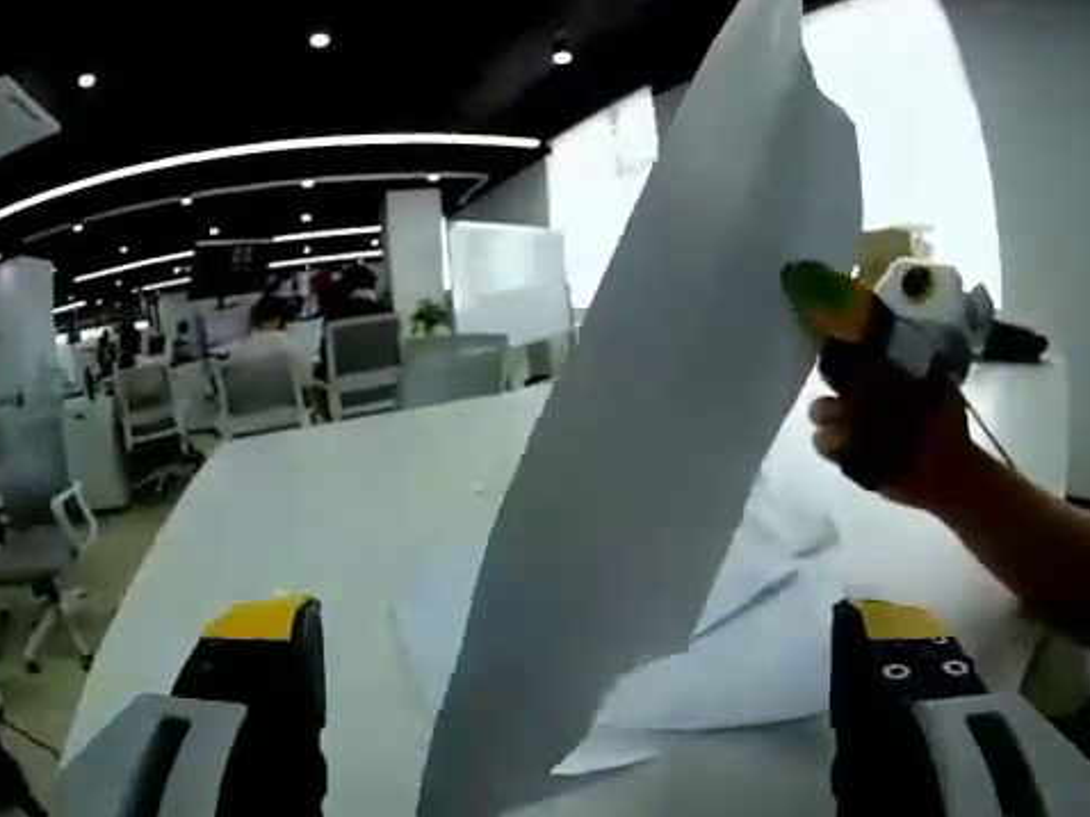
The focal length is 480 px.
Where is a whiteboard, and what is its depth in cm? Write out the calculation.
Pixel: (511, 290)
Endpoints: (510, 224), (510, 343)
Size in the image = 343 - 224 = 119 px
Physical size ≈ 58.9 cm
Depth = focal length · physical size / size in the image = 480 · 58.9 / 119 = 237.6 cm
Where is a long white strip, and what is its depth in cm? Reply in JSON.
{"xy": [334, 140], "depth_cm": 332.5}
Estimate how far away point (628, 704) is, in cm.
23.0
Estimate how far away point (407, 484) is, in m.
0.621
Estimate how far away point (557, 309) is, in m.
2.670
